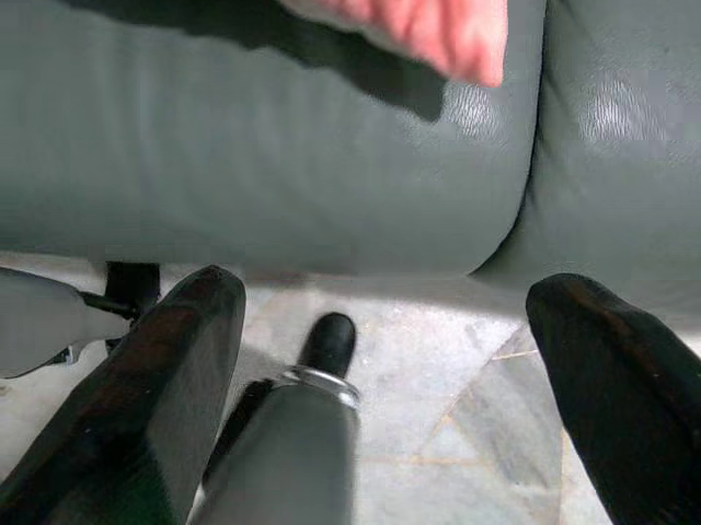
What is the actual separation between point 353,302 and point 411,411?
0.182 meters

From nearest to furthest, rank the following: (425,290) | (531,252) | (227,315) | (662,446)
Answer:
(662,446) < (227,315) < (531,252) < (425,290)

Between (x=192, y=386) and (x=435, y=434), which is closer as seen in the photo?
(x=192, y=386)

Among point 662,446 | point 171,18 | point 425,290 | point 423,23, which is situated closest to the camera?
point 662,446

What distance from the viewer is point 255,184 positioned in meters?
0.215

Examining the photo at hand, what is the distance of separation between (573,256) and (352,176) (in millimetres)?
132

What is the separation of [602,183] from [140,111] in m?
0.224

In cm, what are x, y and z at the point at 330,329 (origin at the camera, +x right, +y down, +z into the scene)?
(-2.9, 10.1, 61.8)

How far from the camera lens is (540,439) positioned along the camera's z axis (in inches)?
25.26

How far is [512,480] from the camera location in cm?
64.6

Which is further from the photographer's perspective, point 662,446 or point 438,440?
point 438,440

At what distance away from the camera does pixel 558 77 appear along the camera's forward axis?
0.216 meters

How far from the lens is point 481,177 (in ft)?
0.726

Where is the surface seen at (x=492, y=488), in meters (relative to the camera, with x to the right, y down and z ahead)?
(0.208, 0.342, 0.653)

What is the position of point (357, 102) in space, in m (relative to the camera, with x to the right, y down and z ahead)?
(0.003, -0.071, 0.205)

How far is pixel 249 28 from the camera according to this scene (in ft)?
0.649

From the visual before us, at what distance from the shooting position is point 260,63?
20.0 centimetres

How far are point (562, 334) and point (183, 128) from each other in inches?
7.15

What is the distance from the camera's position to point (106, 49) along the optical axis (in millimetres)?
197

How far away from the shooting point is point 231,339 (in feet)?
0.297

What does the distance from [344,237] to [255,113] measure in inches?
3.04

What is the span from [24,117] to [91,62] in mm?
40

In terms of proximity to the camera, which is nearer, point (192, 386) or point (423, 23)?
point (192, 386)
